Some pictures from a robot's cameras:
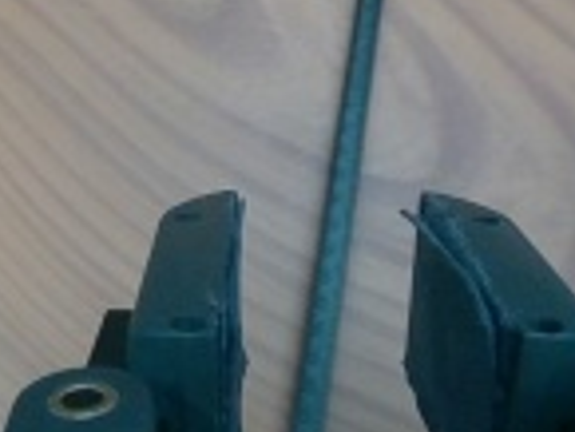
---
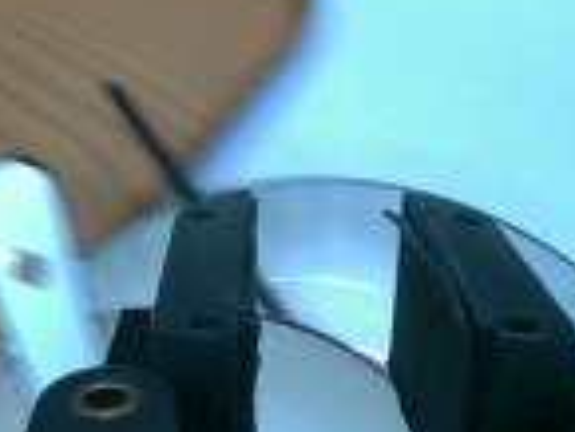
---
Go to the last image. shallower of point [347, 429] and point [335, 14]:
point [347, 429]
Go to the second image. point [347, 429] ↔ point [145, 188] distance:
11 cm
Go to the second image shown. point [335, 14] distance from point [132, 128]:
8 cm
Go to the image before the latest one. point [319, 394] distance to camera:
15 cm
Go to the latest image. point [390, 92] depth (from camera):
28 cm
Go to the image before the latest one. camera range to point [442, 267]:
9 cm
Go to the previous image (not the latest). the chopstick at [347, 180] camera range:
16 cm
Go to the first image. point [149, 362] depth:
7 cm
